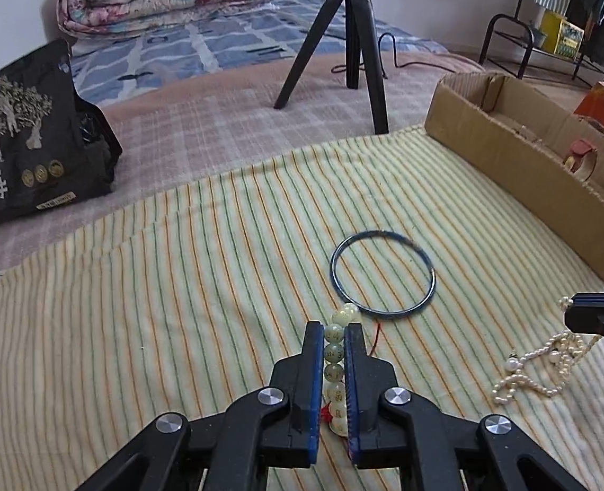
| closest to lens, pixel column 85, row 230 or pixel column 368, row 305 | Pixel column 368, row 305 |
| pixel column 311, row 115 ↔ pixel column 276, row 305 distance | 23.3 cm |
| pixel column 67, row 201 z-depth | 24.7 cm |
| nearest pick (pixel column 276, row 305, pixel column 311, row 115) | Pixel column 276, row 305 |
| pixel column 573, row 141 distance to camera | 28.6 cm |
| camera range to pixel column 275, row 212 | 23.8 cm |
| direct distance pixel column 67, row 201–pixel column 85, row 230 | 5.7 cm |
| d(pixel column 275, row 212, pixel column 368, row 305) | 9.7 cm |
